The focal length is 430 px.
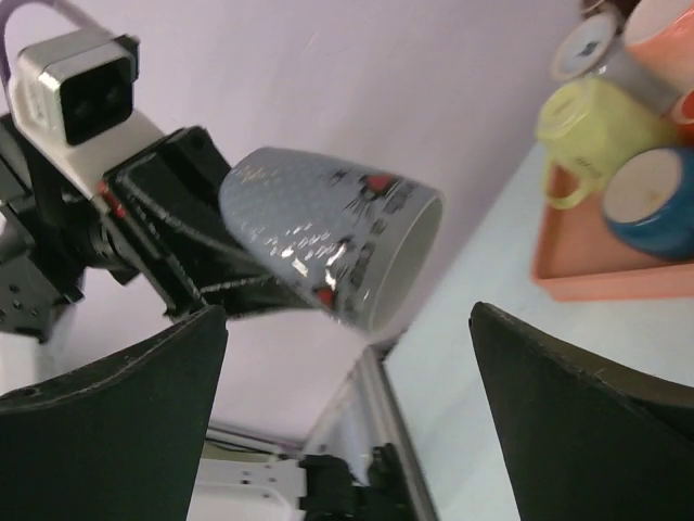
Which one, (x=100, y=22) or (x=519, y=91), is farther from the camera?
(x=519, y=91)

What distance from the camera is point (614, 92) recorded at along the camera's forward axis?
35.9 centimetres

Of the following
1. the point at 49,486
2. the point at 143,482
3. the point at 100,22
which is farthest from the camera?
the point at 100,22

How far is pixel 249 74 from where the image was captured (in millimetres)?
551

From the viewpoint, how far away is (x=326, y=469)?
0.502 metres

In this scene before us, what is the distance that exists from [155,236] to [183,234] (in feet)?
0.055

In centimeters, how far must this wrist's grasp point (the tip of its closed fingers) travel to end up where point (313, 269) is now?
2.0

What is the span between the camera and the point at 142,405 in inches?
3.54

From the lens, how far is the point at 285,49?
0.544m

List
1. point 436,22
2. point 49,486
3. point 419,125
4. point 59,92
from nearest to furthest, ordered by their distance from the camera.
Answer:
point 49,486, point 59,92, point 436,22, point 419,125

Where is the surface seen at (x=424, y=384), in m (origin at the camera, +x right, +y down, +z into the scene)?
(0.113, 0.185, 0.603)

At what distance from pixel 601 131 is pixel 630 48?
0.079 metres

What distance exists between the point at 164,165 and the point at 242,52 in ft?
1.269

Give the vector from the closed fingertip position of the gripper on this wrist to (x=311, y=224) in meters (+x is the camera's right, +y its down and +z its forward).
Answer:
(-0.012, -0.029, 0.013)

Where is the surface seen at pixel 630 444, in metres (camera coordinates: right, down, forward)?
(0.044, 0.029, 0.064)

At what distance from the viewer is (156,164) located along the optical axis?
214 millimetres

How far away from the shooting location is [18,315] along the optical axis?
29.1 cm

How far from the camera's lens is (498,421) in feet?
0.407

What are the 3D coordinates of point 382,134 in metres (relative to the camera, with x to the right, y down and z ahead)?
(0.052, -0.176, 0.614)

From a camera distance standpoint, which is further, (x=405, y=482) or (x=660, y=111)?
(x=405, y=482)

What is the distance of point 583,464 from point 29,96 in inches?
9.83

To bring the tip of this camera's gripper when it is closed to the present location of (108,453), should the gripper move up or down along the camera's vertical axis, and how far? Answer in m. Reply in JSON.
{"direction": "down", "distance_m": 0.020}

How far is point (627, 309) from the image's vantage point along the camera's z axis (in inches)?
15.09

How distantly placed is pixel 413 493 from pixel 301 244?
478mm

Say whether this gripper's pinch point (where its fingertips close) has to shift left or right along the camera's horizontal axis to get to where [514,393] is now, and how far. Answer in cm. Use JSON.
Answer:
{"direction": "right", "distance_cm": 4.6}

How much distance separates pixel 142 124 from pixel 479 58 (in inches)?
19.85

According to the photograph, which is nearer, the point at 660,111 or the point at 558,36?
the point at 660,111
